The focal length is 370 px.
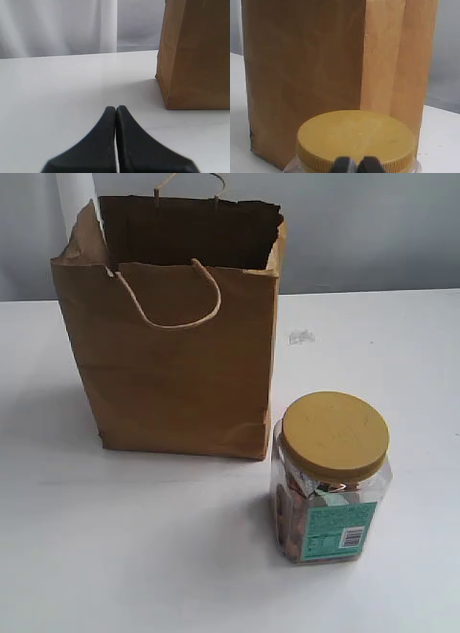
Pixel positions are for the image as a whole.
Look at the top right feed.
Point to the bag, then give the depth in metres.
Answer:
[337, 58], 0.393 metres

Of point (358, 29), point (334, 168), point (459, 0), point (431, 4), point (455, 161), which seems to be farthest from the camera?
point (459, 0)

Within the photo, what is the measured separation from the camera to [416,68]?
458 mm

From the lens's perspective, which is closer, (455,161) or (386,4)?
(386,4)

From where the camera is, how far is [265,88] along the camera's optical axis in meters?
0.49

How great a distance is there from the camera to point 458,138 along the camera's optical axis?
2.082ft

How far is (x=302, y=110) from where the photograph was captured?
0.45 metres

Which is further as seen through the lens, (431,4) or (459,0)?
(459,0)

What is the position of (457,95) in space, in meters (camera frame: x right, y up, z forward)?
(0.262, -0.022, 0.860)

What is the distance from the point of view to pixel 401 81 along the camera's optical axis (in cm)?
44.3

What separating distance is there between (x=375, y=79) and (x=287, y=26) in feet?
0.39

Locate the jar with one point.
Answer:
(356, 137)

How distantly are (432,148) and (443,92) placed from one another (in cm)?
30.7

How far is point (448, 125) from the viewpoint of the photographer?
0.68 metres

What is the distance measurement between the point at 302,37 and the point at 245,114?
1.073 feet

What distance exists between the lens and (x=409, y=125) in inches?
19.21

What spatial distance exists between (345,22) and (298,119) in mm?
149

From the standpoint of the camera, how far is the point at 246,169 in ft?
1.71

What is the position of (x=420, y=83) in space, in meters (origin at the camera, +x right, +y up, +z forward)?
(0.098, 0.003, 0.477)
